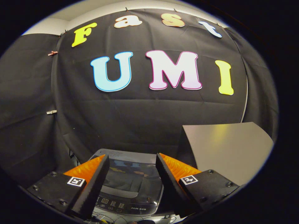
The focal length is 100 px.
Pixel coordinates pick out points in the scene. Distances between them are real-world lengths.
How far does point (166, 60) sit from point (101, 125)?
0.716 meters

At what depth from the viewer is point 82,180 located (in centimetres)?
5.2

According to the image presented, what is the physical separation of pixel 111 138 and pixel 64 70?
850 millimetres

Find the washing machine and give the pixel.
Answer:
(130, 180)

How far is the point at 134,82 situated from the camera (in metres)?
0.612

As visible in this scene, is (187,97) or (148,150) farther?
(148,150)

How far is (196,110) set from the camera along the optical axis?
0.630m

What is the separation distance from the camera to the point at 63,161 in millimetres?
667

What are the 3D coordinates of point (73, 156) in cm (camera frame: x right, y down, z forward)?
(-85.8, 61.1, 80.9)

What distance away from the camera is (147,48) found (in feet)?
1.774

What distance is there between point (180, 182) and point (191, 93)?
62.9 centimetres

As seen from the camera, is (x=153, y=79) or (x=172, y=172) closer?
(x=172, y=172)

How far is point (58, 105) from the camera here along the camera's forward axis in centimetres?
63.7

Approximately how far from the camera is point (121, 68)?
59.0 centimetres

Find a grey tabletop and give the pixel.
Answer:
[229, 149]

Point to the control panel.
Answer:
(123, 205)

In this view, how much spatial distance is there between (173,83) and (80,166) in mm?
633

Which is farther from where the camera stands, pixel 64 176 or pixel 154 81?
pixel 154 81

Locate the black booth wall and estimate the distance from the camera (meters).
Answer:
[123,124], 0.691 meters

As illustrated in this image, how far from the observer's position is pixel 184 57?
1.774 feet

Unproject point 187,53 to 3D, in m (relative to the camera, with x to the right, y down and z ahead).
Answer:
(0.277, -0.445, 0.531)
